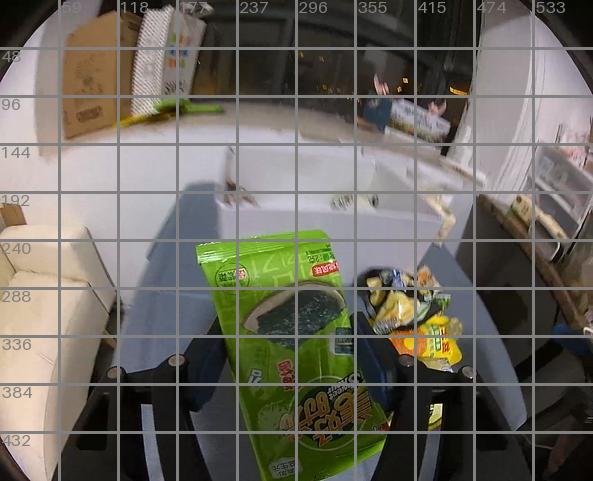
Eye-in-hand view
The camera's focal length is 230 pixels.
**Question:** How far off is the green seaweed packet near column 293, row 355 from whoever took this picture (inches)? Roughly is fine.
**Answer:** ~4 in

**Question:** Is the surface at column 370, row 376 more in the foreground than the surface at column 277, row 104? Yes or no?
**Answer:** Yes

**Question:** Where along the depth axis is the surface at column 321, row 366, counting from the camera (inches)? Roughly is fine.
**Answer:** ~4 in

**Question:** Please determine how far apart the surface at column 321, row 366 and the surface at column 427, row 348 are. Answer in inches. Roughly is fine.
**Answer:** ~8 in

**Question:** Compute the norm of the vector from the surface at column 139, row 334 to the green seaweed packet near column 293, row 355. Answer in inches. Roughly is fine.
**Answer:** ~8 in

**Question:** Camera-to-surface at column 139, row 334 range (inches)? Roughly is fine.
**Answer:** ~8 in

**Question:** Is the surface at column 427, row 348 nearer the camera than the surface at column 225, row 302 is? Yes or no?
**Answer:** No

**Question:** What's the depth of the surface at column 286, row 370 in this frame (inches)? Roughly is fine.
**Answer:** ~4 in

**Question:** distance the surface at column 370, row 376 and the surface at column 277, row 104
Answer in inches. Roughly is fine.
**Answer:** ~39 in

